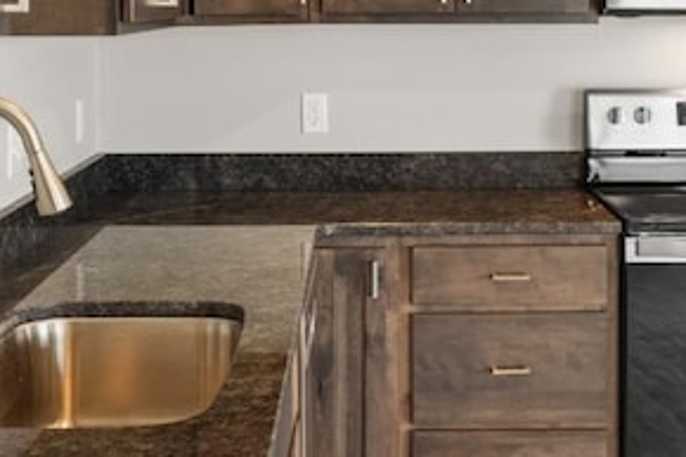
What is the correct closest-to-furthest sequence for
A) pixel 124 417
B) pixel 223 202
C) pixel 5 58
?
1. pixel 124 417
2. pixel 5 58
3. pixel 223 202

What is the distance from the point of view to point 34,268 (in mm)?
2906

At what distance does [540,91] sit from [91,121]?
1.23 metres

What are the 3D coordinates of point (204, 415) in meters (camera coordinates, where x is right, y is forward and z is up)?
(-0.17, 1.82, -0.22)

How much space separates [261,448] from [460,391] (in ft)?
6.19

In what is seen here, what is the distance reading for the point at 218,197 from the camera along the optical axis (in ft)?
13.2

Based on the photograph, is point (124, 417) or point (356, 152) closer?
point (124, 417)

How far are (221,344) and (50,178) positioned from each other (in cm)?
50

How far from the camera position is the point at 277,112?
13.5 ft

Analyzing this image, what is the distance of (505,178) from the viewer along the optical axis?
162 inches

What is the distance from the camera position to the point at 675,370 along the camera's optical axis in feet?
11.4

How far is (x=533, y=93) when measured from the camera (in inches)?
161

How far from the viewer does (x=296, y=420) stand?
2.35m

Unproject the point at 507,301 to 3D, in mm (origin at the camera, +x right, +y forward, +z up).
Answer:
(386, 3495, -172)

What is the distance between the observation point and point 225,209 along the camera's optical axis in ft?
12.4

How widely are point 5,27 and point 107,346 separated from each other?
0.85 meters

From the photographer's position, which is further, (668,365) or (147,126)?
(147,126)

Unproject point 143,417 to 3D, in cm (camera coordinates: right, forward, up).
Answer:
(-31, 239, -30)

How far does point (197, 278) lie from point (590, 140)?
1619 mm

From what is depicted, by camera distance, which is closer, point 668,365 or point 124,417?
point 124,417

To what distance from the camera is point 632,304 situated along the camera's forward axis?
11.3 ft

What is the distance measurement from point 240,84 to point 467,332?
3.48ft

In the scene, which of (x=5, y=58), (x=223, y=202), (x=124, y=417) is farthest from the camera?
(x=223, y=202)
